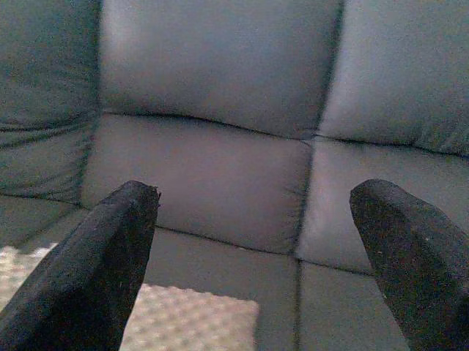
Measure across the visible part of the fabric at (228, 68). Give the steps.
Physical size ≈ 50.2 cm
Endpoints: (101, 68), (329, 68)
Size in the image = 329 - 101 = 228 px
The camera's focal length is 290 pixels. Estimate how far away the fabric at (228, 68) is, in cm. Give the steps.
Distance = focal length × physical size / size in the image = 290 × 50.2 / 228 = 63.9 cm
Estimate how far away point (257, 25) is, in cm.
57.9
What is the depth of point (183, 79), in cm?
62.8
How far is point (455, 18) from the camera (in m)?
0.535
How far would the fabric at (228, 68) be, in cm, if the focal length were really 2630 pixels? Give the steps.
Distance = focal length × physical size / size in the image = 2630 × 50.2 / 228 = 579.1 cm
